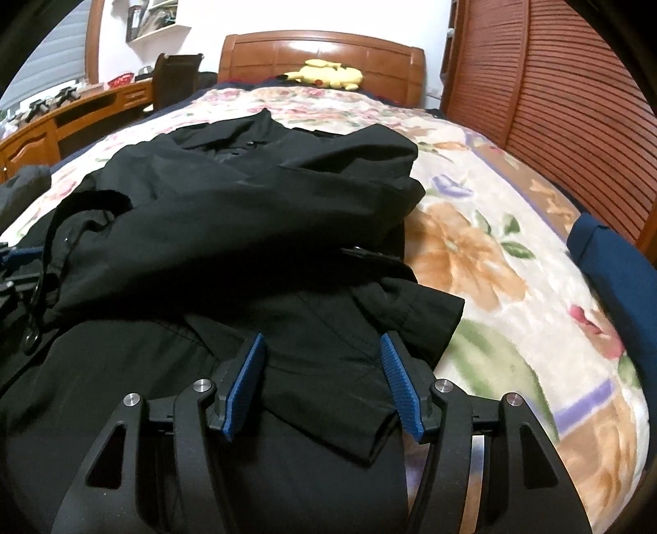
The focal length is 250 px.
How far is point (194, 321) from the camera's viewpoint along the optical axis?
113mm

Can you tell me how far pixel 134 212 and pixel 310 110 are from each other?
3.024ft

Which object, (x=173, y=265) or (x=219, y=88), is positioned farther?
(x=219, y=88)

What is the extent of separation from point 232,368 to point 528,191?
1.646ft

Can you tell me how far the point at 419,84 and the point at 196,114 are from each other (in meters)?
1.470

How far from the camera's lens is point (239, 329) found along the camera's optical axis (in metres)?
0.115

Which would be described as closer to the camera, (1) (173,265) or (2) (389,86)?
(1) (173,265)

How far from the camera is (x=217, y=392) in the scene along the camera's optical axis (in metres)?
0.071

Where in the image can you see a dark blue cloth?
[616, 271]

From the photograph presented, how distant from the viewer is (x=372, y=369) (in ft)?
0.341

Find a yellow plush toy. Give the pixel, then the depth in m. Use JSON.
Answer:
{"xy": [325, 74], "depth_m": 1.184}

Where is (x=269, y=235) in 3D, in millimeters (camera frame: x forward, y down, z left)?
(117, -18, 24)

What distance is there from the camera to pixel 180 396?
66 millimetres

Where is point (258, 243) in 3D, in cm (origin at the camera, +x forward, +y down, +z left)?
(11.7, -1.4, 3.0)

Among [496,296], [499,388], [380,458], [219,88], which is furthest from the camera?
[219,88]

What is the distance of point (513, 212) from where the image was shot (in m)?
0.292

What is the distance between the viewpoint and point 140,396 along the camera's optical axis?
0.061 meters

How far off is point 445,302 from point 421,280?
0.231 feet

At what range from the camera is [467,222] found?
0.257m

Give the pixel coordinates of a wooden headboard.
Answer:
(320, 49)
